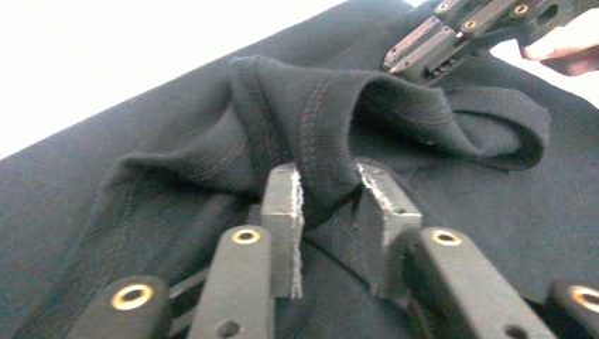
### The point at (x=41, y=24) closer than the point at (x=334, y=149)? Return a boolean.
false

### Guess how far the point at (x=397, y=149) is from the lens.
16.2 centimetres

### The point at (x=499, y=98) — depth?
15.1 centimetres

